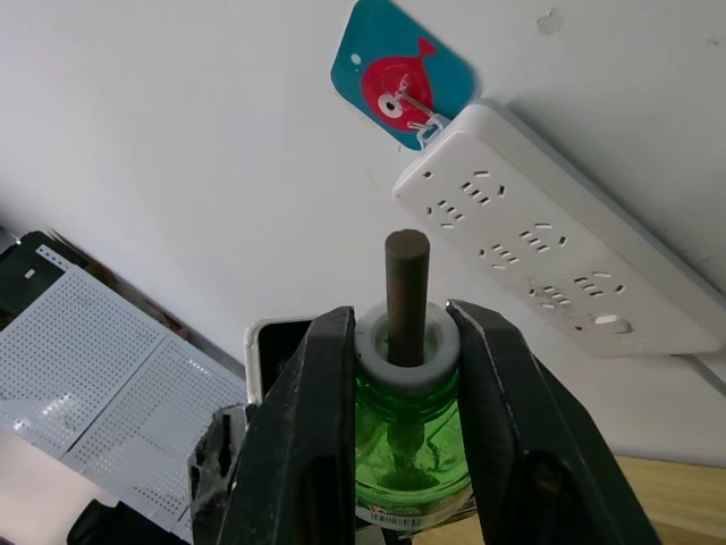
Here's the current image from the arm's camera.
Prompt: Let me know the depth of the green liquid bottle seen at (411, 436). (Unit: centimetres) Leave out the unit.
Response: 8.8

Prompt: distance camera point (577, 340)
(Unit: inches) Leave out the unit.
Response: 10.4

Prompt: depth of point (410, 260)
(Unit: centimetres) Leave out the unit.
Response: 7.1

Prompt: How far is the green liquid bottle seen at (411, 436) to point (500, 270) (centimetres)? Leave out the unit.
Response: 17.7

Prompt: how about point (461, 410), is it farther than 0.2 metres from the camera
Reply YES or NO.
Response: NO.

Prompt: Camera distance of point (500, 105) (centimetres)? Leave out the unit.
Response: 18.5

